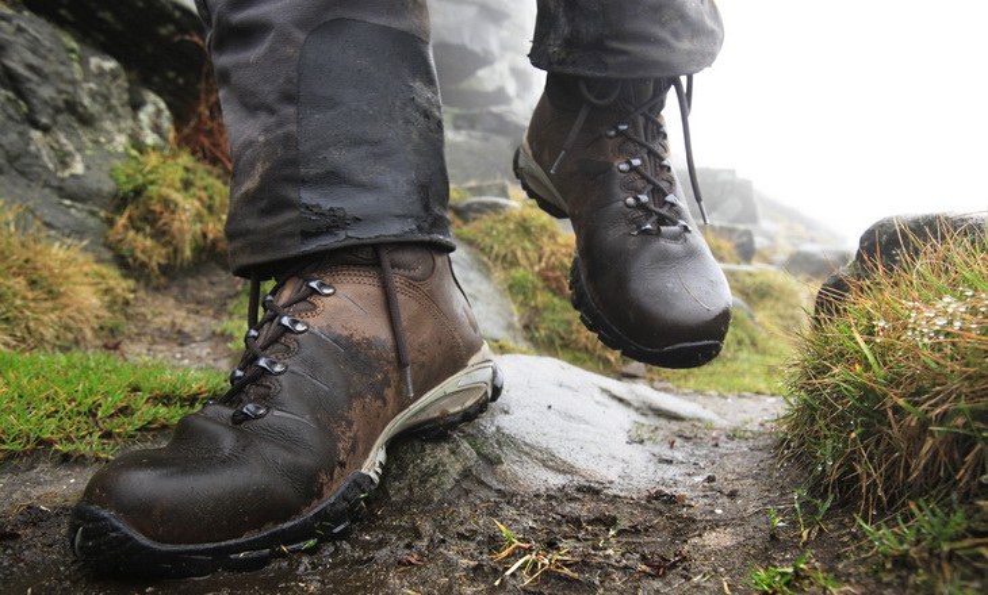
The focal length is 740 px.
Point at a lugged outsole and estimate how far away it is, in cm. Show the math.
Location: (272, 542)
Edge pixels: (98, 571), (500, 392)
Size in pixels = sqrt((500 - 98)**2 + (571 - 392)**2) = 440 px
Actual size ~ 25.9 cm
Distance from the camera = focal length * actual size / size in pixels = 740 * 25.9 / 440 = 43.6 cm
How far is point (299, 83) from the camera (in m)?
0.510
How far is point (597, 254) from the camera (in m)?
0.645
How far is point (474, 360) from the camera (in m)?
0.605
